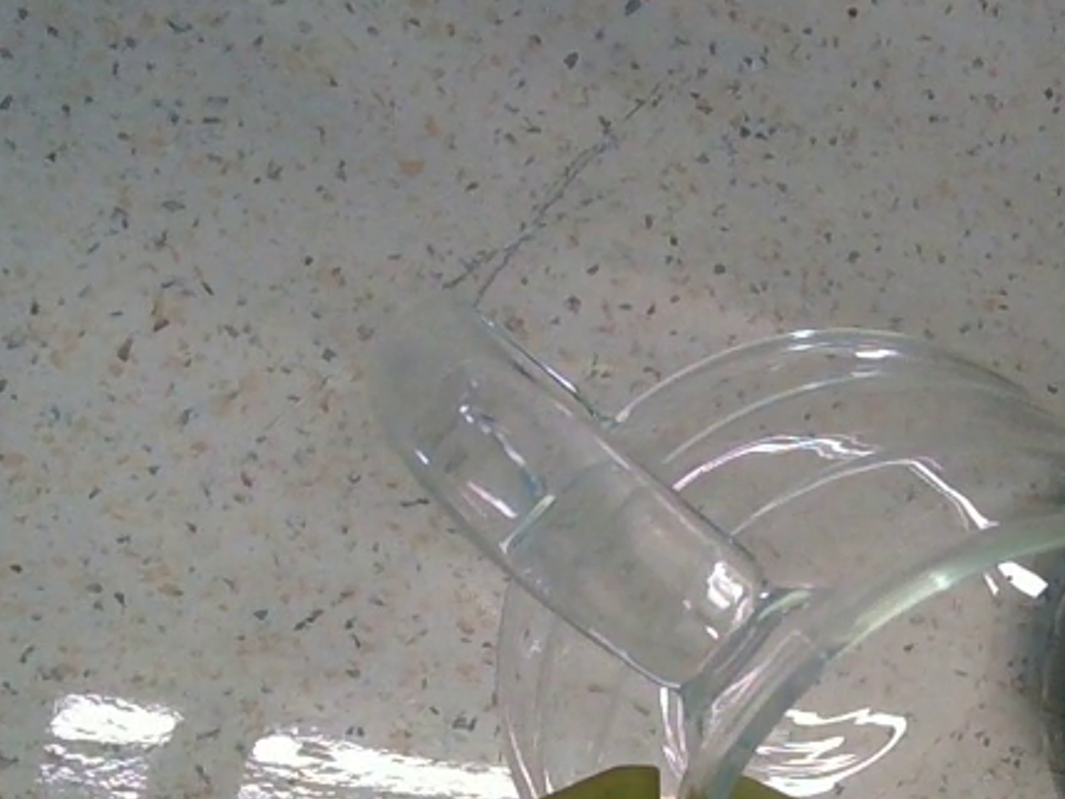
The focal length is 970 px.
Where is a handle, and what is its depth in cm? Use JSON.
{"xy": [492, 430], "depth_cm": 21.8}
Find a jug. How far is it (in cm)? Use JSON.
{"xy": [835, 571], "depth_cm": 24.4}
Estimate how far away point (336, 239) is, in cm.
20.6
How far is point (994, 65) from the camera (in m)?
0.24
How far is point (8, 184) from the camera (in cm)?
18.9
